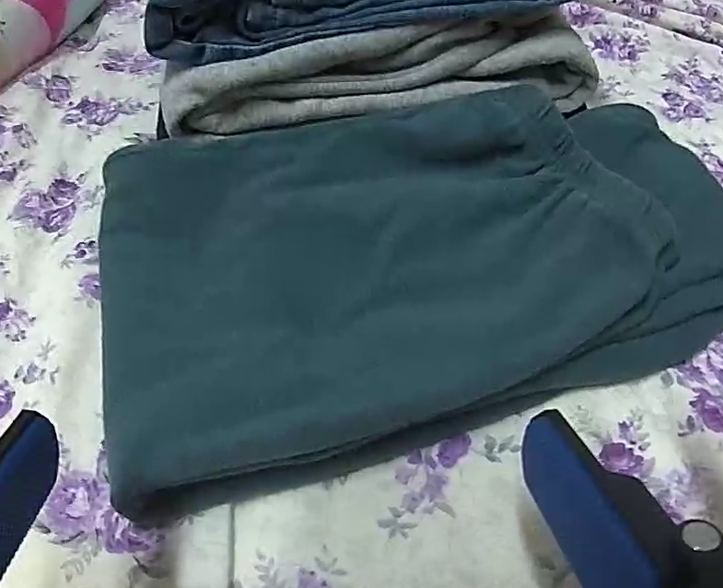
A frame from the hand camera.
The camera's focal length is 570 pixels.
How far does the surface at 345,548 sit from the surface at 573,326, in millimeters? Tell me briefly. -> The straight-line distance between the surface at 573,326 and the surface at 345,548 is 96 millimeters.
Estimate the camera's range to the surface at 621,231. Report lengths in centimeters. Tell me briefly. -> The surface at 621,231 has a depth from the camera of 19.1 centimeters.
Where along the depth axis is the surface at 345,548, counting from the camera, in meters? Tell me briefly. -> The surface at 345,548 is at a depth of 0.144 meters.
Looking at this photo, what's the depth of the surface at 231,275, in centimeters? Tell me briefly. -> Seen from the camera, the surface at 231,275 lies at a depth of 20.7 centimeters.
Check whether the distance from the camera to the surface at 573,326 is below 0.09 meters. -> no
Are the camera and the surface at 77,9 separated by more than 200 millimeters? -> yes
